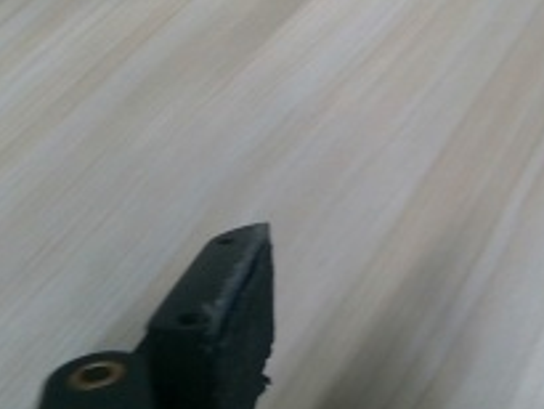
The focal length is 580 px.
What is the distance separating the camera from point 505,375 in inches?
5.07

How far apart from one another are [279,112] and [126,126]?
0.127ft

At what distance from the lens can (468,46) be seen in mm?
169

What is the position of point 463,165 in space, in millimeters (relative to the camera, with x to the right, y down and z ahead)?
(52, -11, 152)

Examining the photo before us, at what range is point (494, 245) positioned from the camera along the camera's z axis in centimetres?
14.2

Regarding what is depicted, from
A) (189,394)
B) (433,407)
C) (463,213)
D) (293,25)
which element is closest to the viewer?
(189,394)

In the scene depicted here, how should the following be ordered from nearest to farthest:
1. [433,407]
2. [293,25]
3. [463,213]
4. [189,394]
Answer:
1. [189,394]
2. [433,407]
3. [463,213]
4. [293,25]

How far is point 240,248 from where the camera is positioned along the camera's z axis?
0.303ft

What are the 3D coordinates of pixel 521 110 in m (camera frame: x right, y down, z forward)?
(0.073, -0.028, 0.161)

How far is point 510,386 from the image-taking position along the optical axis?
5.02 inches

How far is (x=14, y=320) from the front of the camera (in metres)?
0.133

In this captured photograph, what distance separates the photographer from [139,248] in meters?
0.141

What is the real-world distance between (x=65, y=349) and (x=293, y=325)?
4.9 centimetres

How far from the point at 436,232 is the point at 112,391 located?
98 millimetres

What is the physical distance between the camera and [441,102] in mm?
160

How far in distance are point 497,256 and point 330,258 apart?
0.044m

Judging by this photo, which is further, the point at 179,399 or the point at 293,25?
the point at 293,25

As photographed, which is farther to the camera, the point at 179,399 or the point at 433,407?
the point at 433,407

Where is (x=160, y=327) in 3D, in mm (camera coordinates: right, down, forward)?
(-13, 15, 72)

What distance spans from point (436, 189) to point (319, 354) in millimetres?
53

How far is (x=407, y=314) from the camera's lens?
13.5 centimetres

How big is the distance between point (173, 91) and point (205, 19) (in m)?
0.025

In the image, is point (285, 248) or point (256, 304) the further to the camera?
point (285, 248)
